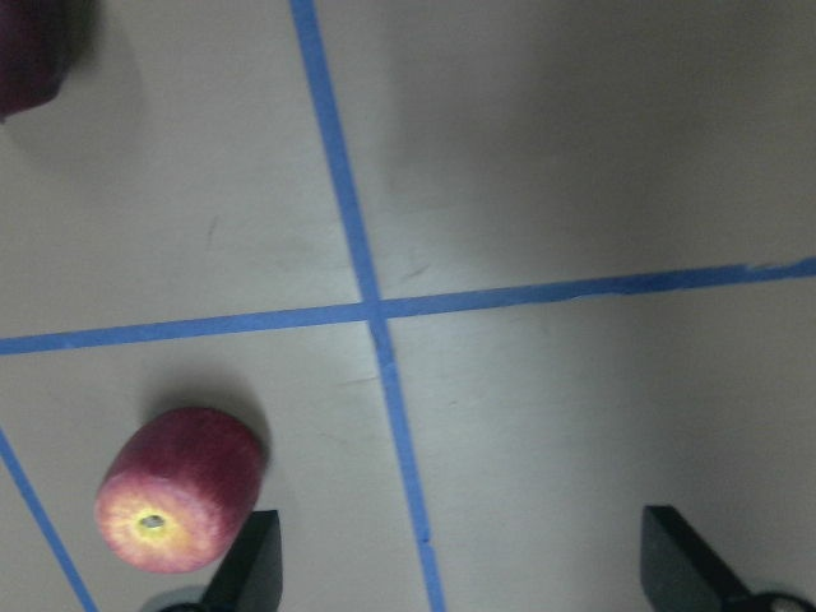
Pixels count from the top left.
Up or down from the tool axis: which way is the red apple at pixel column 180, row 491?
Down.

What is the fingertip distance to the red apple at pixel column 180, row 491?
189 millimeters.

